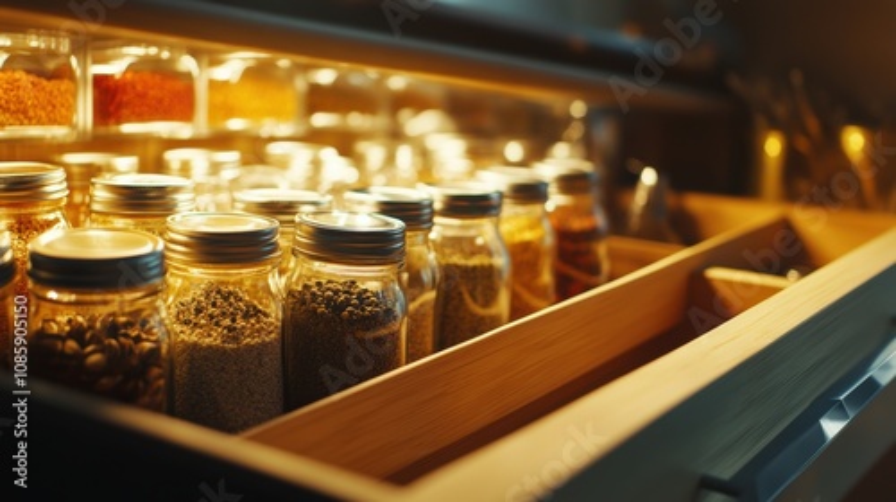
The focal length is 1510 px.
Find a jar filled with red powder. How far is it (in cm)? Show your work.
Location: (144, 88)
Edge pixels: (90, 74), (194, 103)
Span in pixels = √((194 − 90)² + (103 − 74)²) = 108 px
Actual span ≈ 6.7 cm
Depth = focal length × actual span / span in pixels = 1510 × 6.7 / 108 = 93.7 cm
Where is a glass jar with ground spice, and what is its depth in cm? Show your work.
Location: (224, 320)
Edge pixels: (219, 214), (230, 431)
Span in pixels = √((230 − 219)² + (431 − 214)²) = 217 px
Actual span ≈ 10.9 cm
Depth = focal length × actual span / span in pixels = 1510 × 10.9 / 217 = 75.8 cm
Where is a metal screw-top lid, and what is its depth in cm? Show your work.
Location: (97, 259)
Edge pixels: (29, 259), (163, 259)
Span in pixels = 163 − 29 = 134 px
Actual span ≈ 6.1 cm
Depth = focal length × actual span / span in pixels = 1510 × 6.1 / 134 = 68.7 cm
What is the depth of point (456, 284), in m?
0.93
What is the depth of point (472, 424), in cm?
79.7
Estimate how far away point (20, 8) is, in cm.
79.1
